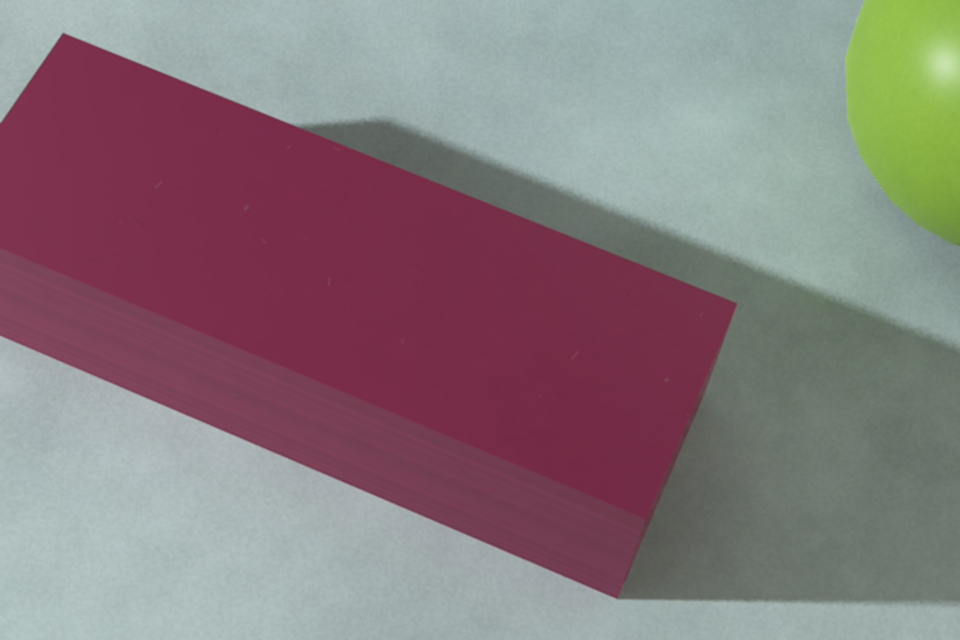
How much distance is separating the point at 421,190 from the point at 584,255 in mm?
32

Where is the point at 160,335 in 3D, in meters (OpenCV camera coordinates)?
(-0.057, 0.003, 0.358)

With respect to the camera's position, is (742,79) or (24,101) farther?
(742,79)

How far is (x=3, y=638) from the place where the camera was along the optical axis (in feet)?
1.175

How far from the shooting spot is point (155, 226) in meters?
0.360

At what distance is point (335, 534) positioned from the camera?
37.3 centimetres

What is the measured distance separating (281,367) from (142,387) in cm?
4.4

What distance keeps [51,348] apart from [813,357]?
14.9 centimetres

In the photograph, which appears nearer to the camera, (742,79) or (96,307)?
(96,307)

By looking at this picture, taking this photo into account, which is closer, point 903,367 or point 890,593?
point 890,593

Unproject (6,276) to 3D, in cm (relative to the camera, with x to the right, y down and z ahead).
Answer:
(-8.6, -0.8, 36.4)

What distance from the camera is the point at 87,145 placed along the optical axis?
0.368 m

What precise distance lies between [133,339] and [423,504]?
61 millimetres

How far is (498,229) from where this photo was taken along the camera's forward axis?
14.38 inches

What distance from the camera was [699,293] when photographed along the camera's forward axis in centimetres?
36.2

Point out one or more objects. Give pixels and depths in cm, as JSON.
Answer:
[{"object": "block", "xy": [348, 312], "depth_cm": 35.4}]

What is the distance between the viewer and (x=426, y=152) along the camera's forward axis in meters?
0.417

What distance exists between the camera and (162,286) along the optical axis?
0.354m
